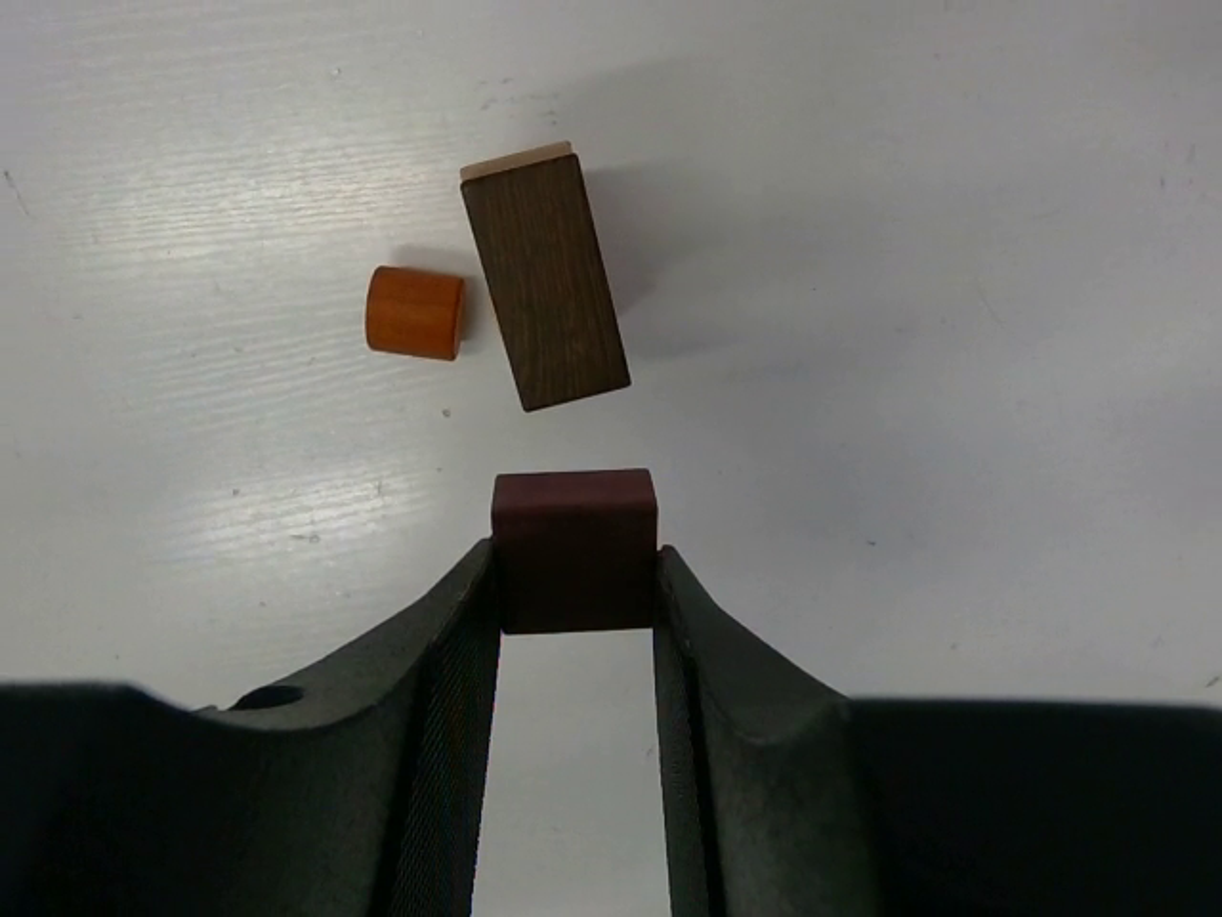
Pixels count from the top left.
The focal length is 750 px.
Q1. The reddish-brown cube is how far from the camera? Roughly is fine.
A1. 5 in

Q2. Confirm or deny: the orange cylinder is wider than 0.7 in.
A2. Yes

Q3. I'd like the distance from the camera to the orange cylinder. Roughly is fine.
A3. 10 in

